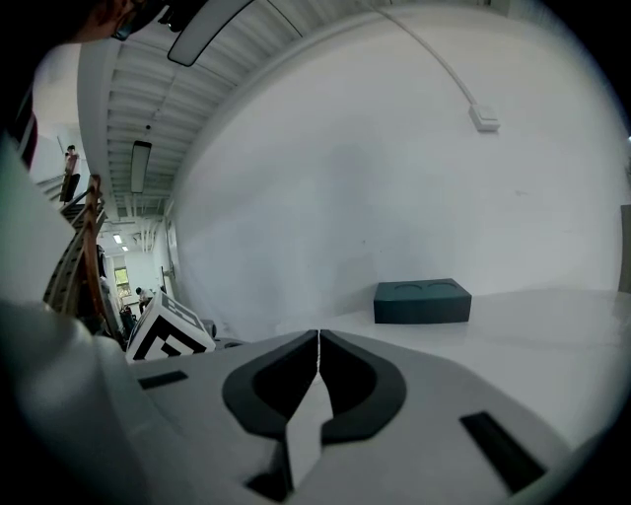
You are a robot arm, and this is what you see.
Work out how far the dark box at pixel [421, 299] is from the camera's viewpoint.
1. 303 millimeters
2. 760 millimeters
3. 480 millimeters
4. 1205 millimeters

1.

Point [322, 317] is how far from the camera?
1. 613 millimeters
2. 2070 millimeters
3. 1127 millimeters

1.

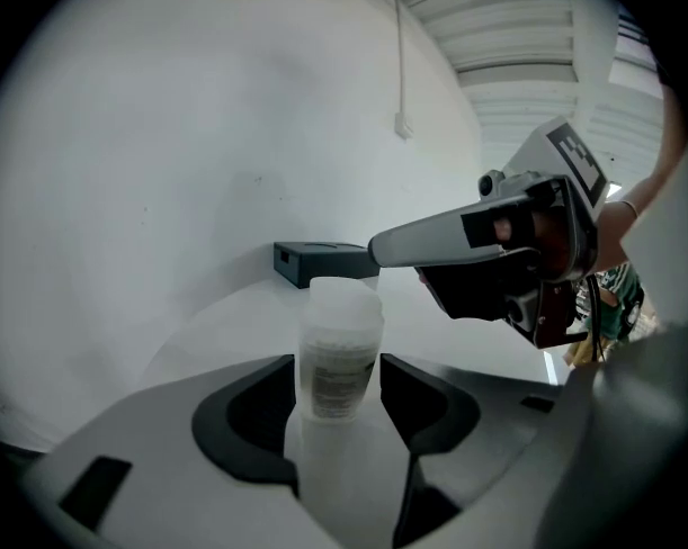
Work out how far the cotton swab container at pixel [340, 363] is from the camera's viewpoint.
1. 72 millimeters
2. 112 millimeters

1.

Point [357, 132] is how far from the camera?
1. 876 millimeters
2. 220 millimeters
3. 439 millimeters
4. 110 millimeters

3.

